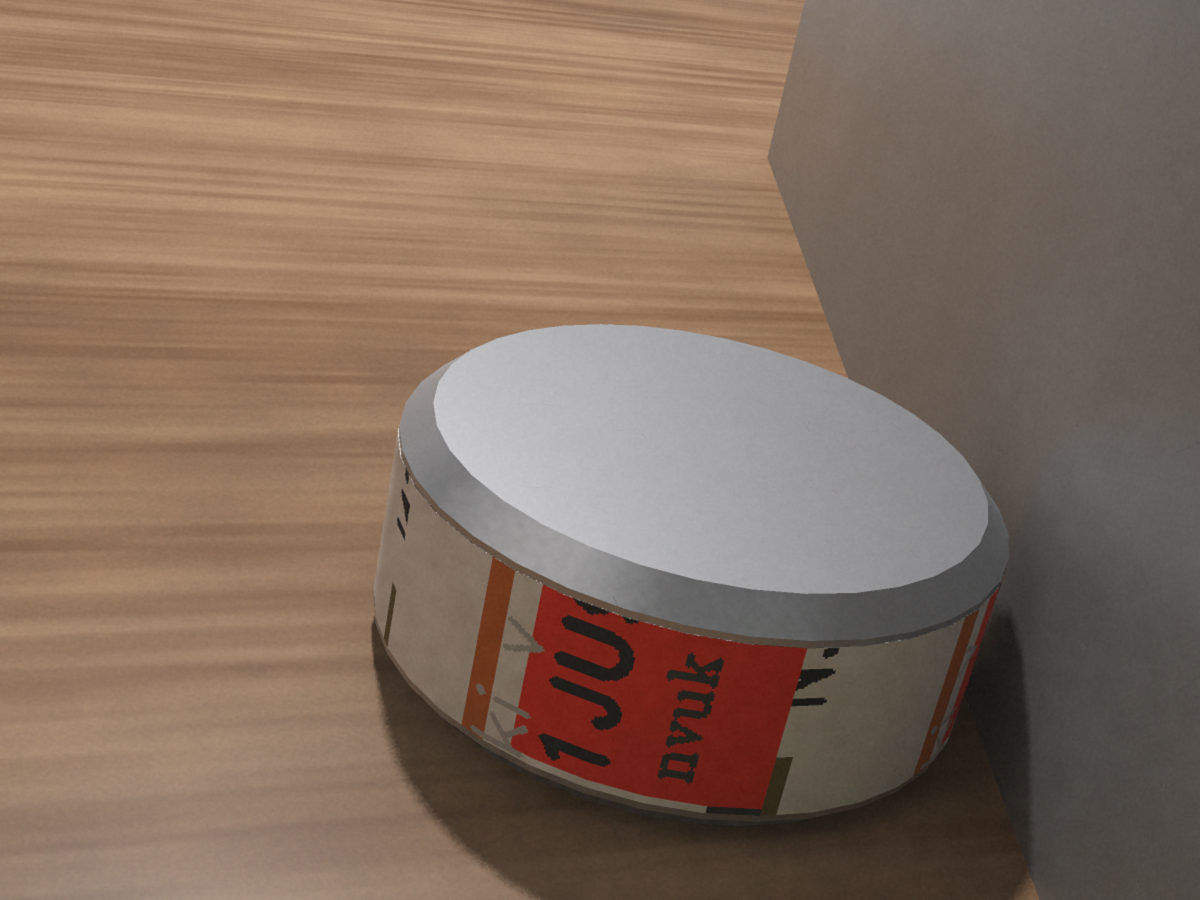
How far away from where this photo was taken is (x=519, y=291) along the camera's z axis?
1.228 feet

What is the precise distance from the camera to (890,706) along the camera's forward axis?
22.0 cm

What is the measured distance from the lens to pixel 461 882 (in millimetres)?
206

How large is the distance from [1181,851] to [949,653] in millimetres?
44

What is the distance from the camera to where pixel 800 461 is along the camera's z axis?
0.243 m

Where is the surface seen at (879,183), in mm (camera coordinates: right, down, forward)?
(58, -55, 365)

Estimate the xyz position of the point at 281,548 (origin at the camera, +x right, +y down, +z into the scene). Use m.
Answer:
(-0.048, 0.015, 0.265)

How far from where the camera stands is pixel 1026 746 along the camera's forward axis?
23.6cm

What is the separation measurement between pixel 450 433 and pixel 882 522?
5.7cm

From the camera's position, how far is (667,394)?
0.834 feet

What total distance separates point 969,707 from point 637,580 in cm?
7.6

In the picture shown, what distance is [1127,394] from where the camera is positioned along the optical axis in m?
0.221

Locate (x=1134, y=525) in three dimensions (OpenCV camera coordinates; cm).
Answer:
(6.4, 0.9, 21.3)

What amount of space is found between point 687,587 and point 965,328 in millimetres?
104

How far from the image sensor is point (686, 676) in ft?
0.687

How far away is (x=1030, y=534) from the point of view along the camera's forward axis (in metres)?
0.247

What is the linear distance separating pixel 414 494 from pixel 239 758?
0.129 ft

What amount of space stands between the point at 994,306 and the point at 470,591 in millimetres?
106
